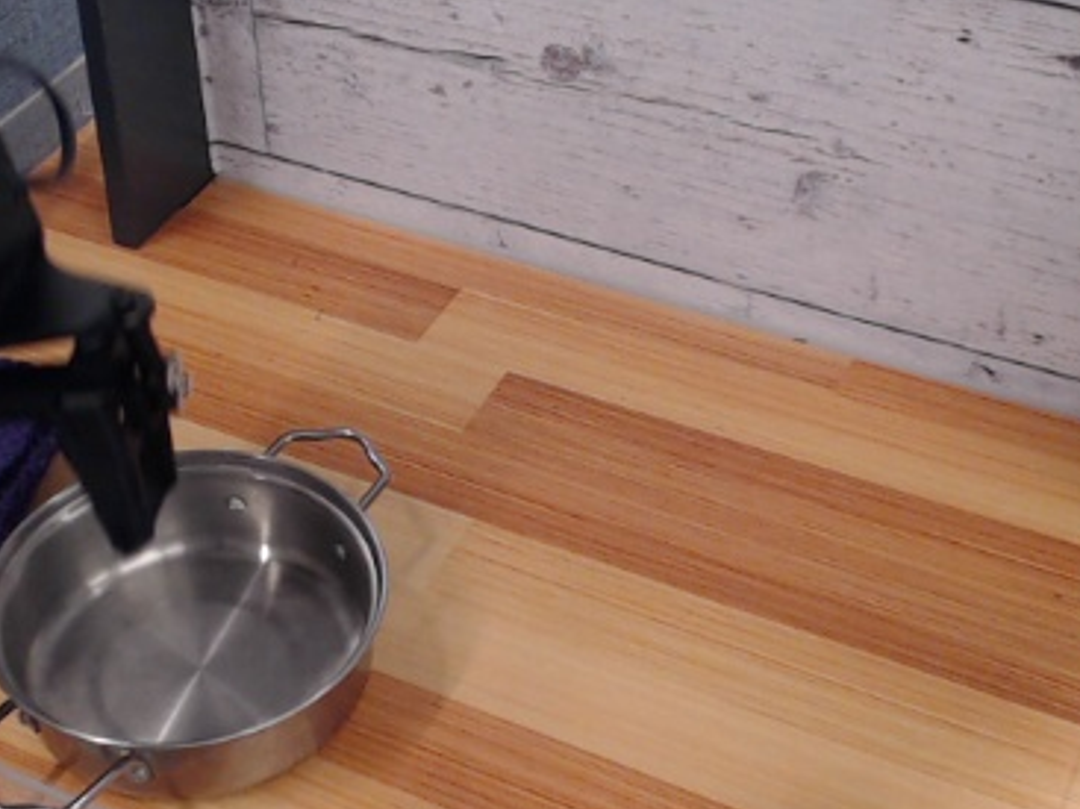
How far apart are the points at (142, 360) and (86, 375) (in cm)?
1.3
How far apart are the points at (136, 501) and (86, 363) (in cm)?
3.6
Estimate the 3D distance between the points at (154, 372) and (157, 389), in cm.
0.4
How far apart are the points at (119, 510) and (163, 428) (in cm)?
2.4
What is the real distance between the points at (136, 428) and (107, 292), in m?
0.032
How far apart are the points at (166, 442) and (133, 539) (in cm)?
2.5
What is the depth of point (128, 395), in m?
0.399
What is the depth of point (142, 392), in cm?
39.8
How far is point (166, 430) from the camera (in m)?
0.426
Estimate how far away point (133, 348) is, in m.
0.391
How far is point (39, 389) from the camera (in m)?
0.402
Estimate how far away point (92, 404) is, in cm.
39.0
